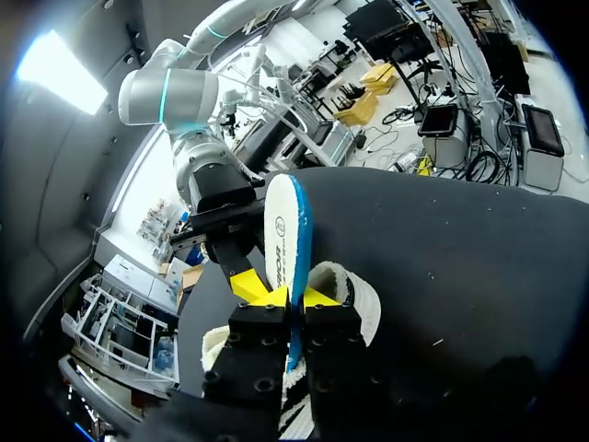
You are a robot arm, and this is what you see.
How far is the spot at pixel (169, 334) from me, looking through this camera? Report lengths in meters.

2.369 meters.

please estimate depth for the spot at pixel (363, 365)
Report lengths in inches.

2.0 inches.

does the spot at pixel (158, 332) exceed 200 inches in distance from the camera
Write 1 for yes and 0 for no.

0

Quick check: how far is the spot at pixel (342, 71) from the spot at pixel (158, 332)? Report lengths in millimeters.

7542 millimeters.

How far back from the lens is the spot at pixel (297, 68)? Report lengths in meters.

4.519 meters.

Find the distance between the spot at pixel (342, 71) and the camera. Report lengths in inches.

173.7 inches.

